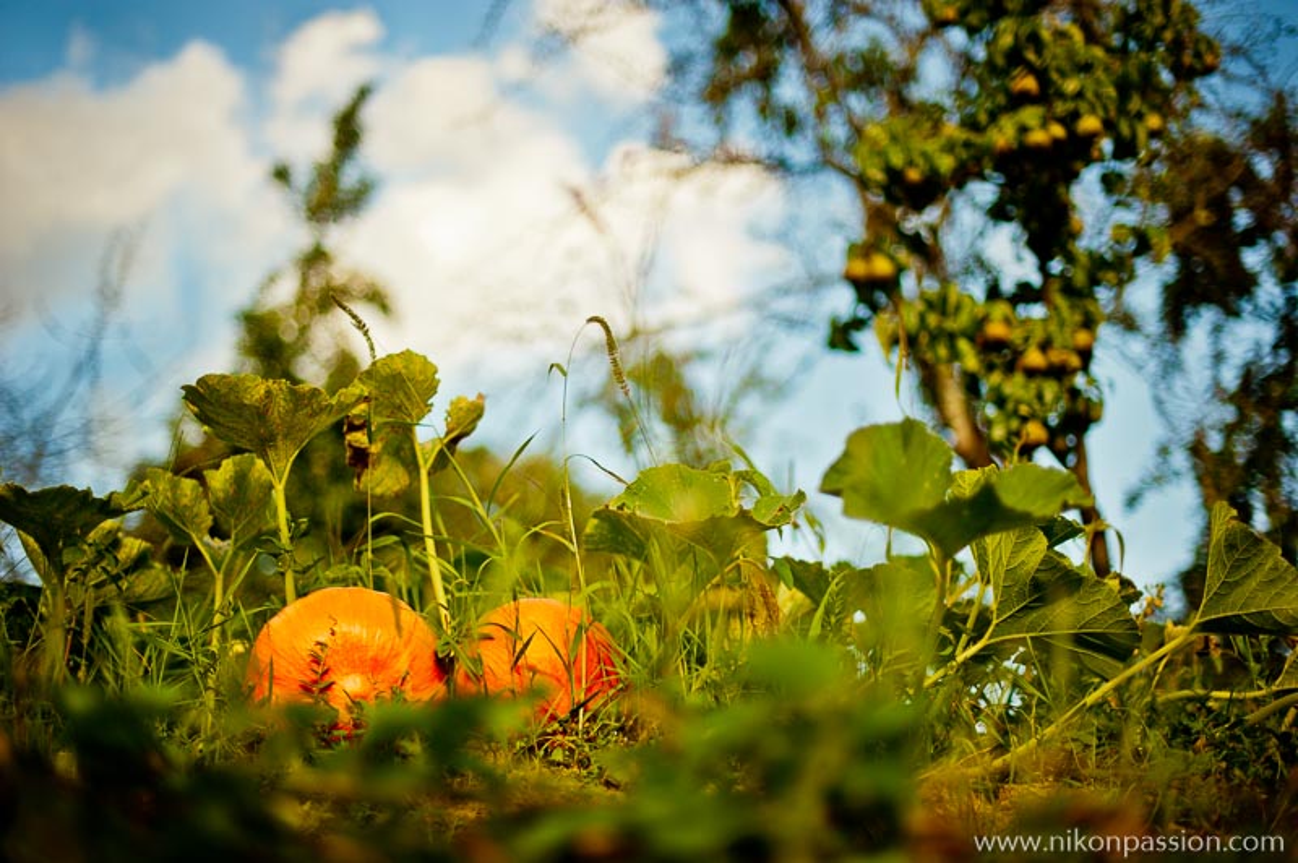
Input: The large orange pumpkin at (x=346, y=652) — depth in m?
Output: It's about 1.97 m away.
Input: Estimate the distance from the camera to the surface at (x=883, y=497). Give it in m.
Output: Roughly 1.48 m.
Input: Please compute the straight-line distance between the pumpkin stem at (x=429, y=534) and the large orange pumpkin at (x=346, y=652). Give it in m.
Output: About 0.26 m apart.
